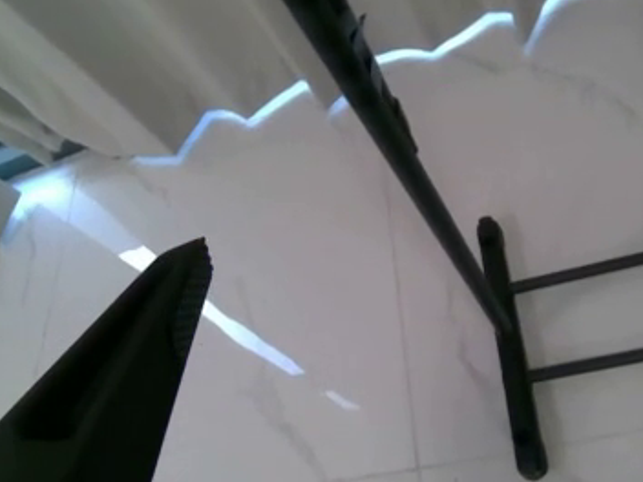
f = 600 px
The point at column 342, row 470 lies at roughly 880 millimeters from the camera.
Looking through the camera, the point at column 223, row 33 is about 1206 millimeters away.
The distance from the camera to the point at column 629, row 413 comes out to 738 millimeters.
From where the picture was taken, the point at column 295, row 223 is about 1155 millimeters away.
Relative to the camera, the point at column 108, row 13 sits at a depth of 1172 millimeters.
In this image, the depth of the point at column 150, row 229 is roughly 1326 millimeters.
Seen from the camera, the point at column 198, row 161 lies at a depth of 1364 millimeters.
